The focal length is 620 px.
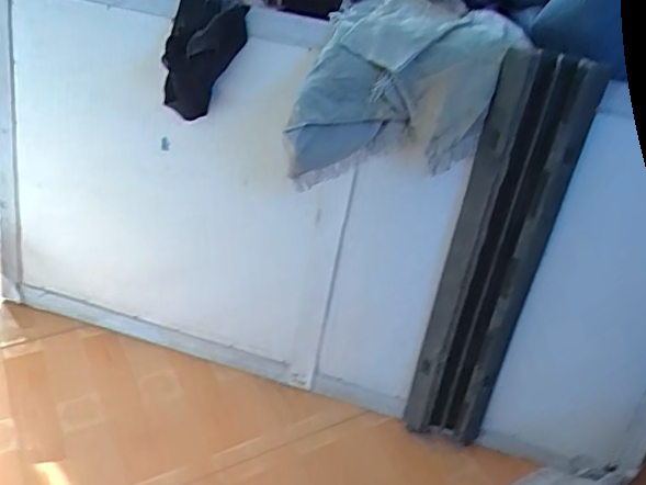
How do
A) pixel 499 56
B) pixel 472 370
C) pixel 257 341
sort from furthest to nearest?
pixel 257 341 > pixel 472 370 > pixel 499 56

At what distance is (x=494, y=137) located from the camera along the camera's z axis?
130.1cm

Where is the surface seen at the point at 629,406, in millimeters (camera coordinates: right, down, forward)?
(739, 396, 1489)

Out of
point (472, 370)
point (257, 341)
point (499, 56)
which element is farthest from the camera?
point (257, 341)

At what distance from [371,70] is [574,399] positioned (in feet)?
3.08

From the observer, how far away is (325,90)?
4.181 feet

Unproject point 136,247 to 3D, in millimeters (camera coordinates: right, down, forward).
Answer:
(-550, 15, 1822)

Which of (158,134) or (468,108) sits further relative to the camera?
(158,134)

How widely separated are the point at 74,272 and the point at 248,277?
1.770 feet

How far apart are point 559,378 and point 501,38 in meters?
0.82

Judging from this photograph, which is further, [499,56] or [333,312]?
[333,312]

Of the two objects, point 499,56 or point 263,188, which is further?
point 263,188

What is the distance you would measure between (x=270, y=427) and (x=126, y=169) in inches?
32.32

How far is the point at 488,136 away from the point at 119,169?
1.03 metres

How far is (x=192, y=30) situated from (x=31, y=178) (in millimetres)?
693

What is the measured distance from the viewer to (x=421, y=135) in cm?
131.4

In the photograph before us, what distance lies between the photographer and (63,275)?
1.85 metres

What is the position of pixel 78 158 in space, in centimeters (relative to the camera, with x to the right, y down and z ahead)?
(-70.3, -24.1, 177.6)

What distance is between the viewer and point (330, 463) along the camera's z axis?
1.57 metres

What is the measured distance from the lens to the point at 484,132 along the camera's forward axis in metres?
1.30

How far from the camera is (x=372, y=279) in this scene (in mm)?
1626

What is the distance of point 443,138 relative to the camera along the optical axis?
1.29 metres

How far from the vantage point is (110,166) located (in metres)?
1.77
